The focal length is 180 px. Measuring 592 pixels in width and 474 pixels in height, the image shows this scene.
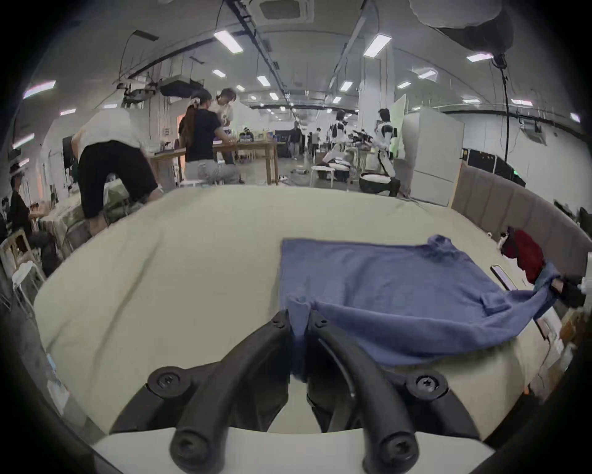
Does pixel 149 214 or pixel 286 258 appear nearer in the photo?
pixel 286 258

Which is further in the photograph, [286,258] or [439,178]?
[439,178]

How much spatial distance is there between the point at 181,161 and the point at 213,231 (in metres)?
2.494

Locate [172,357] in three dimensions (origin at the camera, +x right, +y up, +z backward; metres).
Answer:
(-0.176, -0.170, -0.170)

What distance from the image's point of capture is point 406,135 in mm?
2652

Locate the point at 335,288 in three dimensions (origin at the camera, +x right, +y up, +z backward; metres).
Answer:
(0.073, -0.097, -0.318)

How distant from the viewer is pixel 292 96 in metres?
6.178

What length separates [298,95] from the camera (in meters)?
6.154

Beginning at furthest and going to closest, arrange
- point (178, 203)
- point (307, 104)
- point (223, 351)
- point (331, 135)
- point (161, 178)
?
point (307, 104) > point (331, 135) > point (161, 178) > point (178, 203) > point (223, 351)

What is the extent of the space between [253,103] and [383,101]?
17.663 feet

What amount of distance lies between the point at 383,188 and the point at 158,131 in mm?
7696

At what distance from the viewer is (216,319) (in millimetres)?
242

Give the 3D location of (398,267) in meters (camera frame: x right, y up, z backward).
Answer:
(0.242, -0.071, -0.369)

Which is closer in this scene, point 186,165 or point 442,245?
point 442,245

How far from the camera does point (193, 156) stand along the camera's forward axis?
128.3 cm

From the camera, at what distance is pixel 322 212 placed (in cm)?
66.4

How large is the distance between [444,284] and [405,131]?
12.285 ft

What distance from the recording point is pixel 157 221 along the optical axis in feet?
1.770

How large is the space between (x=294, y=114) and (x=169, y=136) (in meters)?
5.345

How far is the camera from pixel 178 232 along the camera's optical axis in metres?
0.474

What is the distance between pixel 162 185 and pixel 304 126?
6620 mm

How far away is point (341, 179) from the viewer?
3.459 meters

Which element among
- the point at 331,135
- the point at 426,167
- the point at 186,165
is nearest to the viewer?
the point at 186,165
